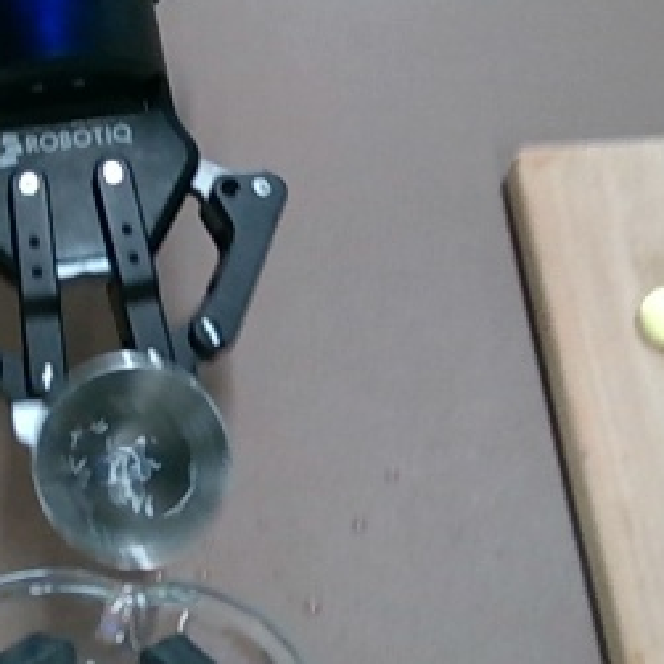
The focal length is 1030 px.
**Which half of the photo could you skip when looking for the metal jigger, right or left?**
right

**Which half of the photo should I crop off to remove the metal jigger, left or right?**
left

